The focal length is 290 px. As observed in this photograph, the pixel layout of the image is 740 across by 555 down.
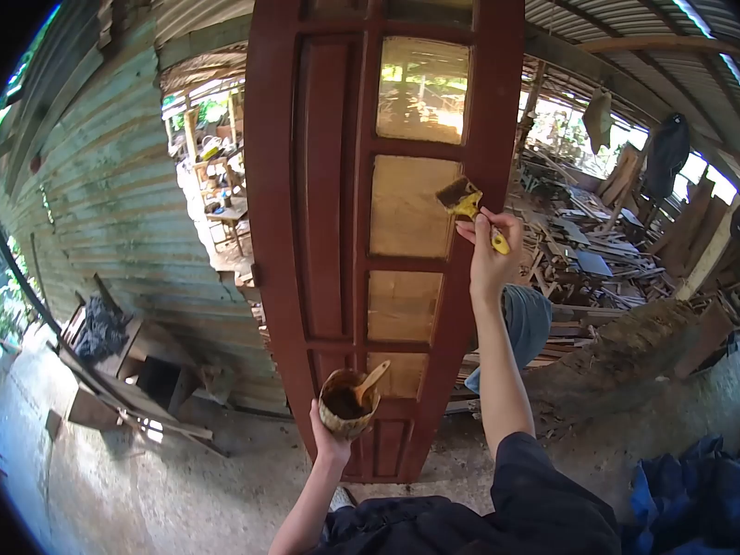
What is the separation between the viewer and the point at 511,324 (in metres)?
0.947

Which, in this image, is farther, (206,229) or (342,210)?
(206,229)

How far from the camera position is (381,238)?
24.27 inches

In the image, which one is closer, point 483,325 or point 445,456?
point 483,325

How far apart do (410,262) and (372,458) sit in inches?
37.57

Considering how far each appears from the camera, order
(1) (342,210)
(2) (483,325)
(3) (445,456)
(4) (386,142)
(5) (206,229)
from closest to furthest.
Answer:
(2) (483,325) → (4) (386,142) → (1) (342,210) → (3) (445,456) → (5) (206,229)

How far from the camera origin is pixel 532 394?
121.9 cm

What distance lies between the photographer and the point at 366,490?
4.038ft

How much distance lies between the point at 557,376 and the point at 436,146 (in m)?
1.282

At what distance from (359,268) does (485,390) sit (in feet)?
1.177

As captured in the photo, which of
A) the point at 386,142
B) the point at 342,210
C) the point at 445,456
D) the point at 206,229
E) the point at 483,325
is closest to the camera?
the point at 483,325

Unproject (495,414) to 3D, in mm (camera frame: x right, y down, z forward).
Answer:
(201, 223, 393)

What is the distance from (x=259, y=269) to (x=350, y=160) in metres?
0.311

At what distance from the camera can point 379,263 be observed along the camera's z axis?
62.5 cm

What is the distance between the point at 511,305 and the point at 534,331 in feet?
0.523

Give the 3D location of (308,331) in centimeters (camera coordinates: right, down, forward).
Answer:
(-16.2, 13.9, 72.8)

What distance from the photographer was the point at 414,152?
497mm

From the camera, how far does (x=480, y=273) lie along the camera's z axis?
1.279 feet

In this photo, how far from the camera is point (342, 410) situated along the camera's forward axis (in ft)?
1.932

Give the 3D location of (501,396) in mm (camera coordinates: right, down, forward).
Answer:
(206, 190, 388)

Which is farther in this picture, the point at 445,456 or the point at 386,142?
the point at 445,456

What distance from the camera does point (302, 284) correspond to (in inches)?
25.78

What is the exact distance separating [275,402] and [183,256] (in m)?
1.130
